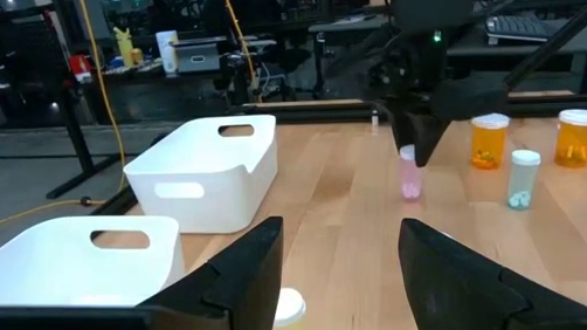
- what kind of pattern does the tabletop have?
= wood grain planks
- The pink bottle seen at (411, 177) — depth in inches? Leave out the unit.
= 17.6
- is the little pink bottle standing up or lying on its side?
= it's standing upright.
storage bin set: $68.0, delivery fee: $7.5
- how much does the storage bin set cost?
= the storage bin set costs $68.0.
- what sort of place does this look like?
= a workshop or robotics lab
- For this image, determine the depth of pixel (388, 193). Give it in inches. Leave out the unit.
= 19.0
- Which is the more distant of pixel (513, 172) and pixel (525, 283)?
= pixel (513, 172)
